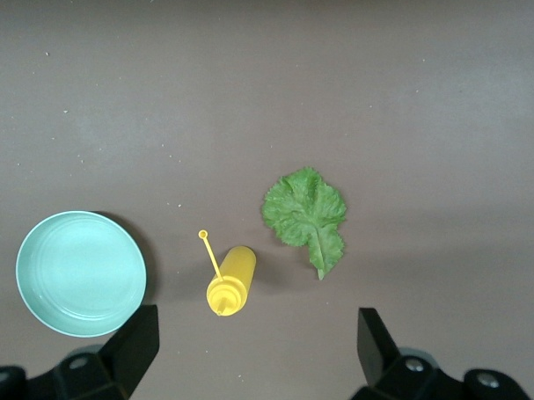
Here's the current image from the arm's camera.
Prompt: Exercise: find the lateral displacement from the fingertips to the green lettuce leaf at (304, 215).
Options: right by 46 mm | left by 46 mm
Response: right by 46 mm

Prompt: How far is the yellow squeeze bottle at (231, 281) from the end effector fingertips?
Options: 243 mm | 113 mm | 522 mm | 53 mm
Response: 243 mm

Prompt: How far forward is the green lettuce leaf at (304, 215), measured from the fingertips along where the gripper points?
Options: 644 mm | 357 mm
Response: 357 mm

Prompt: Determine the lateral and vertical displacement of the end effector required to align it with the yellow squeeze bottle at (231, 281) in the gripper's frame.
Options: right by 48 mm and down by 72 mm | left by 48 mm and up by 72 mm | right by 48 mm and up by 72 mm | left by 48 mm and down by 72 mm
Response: left by 48 mm and down by 72 mm

